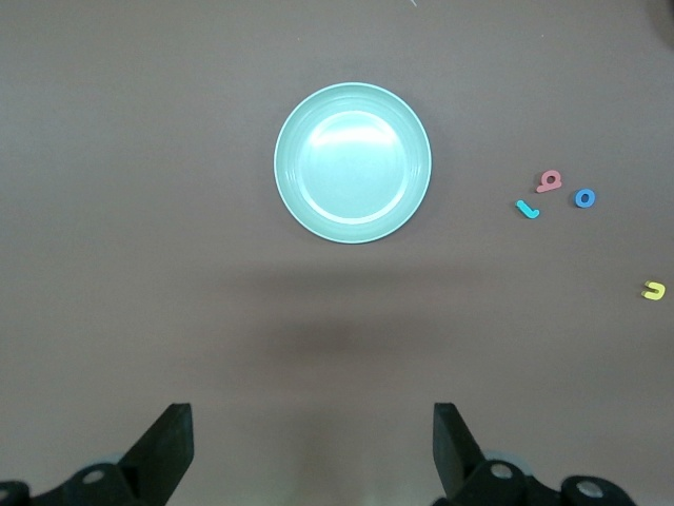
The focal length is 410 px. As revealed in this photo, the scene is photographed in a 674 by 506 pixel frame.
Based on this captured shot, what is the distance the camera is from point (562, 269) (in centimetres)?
55.5

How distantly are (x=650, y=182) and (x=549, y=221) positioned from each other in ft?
0.45

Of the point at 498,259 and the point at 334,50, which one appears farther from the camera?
the point at 498,259

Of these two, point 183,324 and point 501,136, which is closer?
point 501,136

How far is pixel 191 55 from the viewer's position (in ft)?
1.69

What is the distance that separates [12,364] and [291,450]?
0.44m

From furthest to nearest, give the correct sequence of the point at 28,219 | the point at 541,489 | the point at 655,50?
1. the point at 28,219
2. the point at 655,50
3. the point at 541,489

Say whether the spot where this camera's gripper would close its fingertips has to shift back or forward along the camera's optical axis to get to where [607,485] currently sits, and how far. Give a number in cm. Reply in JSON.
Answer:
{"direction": "back", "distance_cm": 6.9}

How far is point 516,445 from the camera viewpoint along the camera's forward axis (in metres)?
0.61

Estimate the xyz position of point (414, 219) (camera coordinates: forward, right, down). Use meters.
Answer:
(0.548, 0.099, -0.051)

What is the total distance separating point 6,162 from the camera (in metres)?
0.55

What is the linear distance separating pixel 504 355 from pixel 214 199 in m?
0.46

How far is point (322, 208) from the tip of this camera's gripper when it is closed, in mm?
397

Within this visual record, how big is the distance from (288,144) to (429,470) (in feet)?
1.70

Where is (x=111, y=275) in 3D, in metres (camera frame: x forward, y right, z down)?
(0.574, -0.324, 0.026)

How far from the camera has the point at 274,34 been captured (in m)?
0.51

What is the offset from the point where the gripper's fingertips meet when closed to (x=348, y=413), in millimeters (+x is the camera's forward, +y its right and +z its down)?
(439, 22, 169)

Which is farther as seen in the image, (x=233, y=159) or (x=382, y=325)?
(x=382, y=325)

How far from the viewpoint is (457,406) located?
596 mm

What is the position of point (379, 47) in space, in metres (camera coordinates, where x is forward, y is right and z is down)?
(0.508, 0.049, -0.262)

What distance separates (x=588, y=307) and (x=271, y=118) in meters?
0.50

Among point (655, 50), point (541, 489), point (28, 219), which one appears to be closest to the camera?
point (541, 489)

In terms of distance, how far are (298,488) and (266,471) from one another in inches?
2.22

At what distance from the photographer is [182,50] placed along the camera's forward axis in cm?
51.4

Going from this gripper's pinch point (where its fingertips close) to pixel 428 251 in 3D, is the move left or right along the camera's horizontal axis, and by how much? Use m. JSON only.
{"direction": "right", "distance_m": 0.130}

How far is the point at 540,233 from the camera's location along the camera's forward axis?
54.7 centimetres

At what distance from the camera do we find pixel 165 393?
0.61 meters
